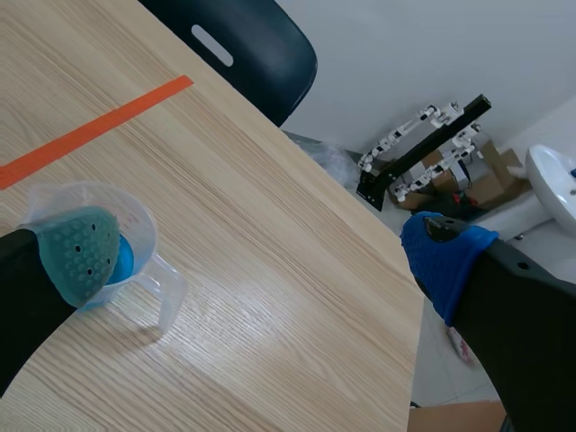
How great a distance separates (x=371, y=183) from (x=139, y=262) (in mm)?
1870

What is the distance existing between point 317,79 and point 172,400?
144.6 centimetres

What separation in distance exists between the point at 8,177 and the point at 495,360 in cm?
41.4

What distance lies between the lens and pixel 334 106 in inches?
66.92

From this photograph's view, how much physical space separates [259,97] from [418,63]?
1105 mm

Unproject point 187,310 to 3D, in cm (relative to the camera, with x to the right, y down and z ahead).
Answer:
(-11.3, 10.2, 37.4)

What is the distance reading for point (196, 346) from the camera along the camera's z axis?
362 mm

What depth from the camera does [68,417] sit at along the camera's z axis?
0.277m

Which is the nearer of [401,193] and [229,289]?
[229,289]

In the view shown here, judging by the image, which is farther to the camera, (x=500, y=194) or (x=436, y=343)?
(x=500, y=194)

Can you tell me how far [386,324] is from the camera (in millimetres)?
541

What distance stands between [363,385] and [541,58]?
1890 millimetres

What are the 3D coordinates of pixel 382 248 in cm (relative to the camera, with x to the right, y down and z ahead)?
(15.7, 6.2, 62.8)

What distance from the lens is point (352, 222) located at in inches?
24.21

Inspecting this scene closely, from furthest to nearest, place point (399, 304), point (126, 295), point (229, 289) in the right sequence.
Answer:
point (399, 304), point (229, 289), point (126, 295)

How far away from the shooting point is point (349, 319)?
0.502 meters

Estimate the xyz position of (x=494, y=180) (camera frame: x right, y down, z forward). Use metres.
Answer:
(1.273, -0.215, 2.215)

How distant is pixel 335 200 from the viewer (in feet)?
2.027

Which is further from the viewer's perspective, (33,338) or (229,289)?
(229,289)

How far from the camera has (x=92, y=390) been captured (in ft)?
0.964

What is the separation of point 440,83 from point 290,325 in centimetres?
160.6

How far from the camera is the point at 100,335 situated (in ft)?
1.038

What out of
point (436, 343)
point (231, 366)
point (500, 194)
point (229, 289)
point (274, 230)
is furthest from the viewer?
point (500, 194)
